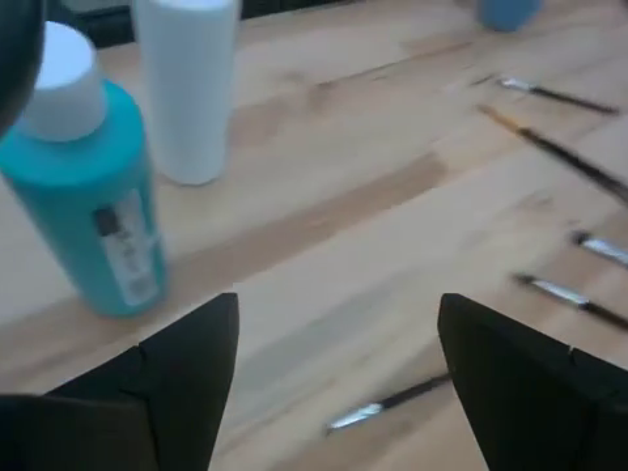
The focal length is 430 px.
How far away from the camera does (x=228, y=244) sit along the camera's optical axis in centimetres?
27.9

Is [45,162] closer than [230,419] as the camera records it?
Yes

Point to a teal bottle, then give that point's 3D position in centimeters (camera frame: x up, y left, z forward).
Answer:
(84, 196), at (1.2, 7.4, 13.6)

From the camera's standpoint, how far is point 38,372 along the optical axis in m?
0.22

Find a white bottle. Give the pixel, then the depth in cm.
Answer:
(189,85), 21.7 cm

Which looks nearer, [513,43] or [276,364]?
[276,364]

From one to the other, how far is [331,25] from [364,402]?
0.34m

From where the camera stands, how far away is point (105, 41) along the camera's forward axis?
0.33m

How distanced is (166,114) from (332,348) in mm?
168

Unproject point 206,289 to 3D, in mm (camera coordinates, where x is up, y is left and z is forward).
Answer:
(-34, 67, 261)

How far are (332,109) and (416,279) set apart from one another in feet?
0.53

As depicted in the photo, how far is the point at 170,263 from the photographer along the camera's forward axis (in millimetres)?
263

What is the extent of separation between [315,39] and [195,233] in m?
0.23

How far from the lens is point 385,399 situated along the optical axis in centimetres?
25.4

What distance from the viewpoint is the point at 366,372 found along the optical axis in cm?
25.9

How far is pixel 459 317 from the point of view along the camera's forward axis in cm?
9.5

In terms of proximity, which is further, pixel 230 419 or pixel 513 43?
pixel 513 43

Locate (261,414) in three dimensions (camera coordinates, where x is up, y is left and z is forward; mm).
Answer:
(-99, 30, 234)

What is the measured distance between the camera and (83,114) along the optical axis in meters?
0.12
